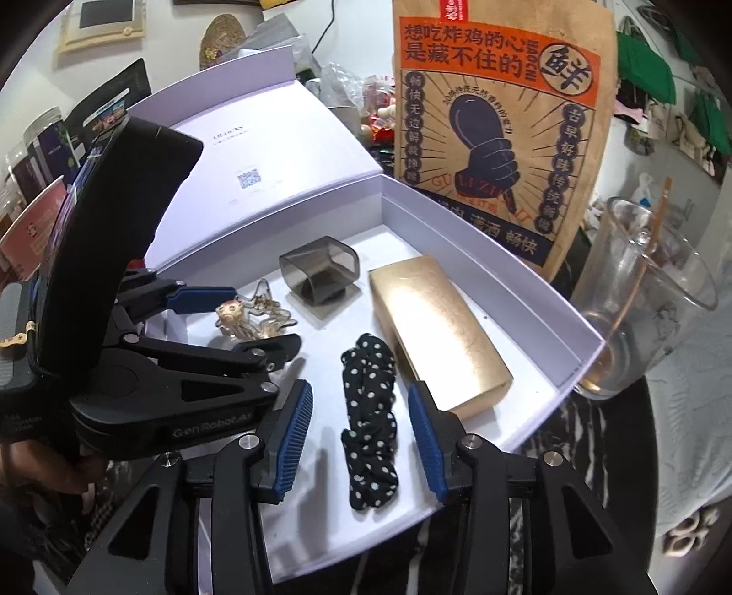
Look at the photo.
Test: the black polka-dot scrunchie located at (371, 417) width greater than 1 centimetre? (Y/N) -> Y.
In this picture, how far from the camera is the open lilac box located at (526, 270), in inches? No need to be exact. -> 6
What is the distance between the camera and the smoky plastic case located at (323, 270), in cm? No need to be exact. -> 19
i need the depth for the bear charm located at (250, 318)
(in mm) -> 180
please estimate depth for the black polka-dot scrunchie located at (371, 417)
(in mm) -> 130
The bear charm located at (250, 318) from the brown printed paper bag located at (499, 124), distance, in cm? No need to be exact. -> 21
